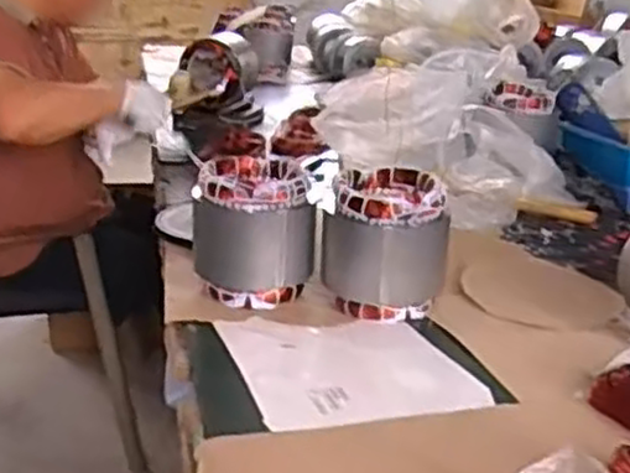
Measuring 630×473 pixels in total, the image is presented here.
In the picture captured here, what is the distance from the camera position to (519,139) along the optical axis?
60.53 inches

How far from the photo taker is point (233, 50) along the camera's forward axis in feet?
6.923

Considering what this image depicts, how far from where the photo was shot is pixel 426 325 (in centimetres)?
110.2

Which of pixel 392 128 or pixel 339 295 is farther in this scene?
pixel 392 128

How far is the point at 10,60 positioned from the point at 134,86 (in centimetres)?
25.5

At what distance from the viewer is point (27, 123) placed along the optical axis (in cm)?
160.6

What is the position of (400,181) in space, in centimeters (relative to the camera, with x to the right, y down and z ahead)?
(11.5, -7.4, 118.4)

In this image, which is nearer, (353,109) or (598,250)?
(598,250)

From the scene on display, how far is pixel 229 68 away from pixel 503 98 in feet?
2.302

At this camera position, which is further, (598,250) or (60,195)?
(60,195)

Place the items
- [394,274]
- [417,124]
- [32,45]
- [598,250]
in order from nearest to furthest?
[394,274], [598,250], [417,124], [32,45]

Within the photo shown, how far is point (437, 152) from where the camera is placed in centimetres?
159.4

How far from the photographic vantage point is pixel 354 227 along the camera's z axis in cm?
107.3

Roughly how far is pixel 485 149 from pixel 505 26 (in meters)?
1.343

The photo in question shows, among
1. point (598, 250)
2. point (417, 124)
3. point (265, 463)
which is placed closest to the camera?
point (265, 463)

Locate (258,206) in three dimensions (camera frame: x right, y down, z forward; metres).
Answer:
(-0.071, -0.038, 1.089)

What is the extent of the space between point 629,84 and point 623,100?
1.41 inches

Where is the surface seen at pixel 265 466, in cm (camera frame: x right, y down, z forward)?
(-4.5, 20.9, 79.9)

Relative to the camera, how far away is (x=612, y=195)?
1633mm

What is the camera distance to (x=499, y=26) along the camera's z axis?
9.276 ft

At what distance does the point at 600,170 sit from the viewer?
1.774 metres

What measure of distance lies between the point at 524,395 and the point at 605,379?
0.282 ft

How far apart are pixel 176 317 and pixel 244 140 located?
90.3 cm
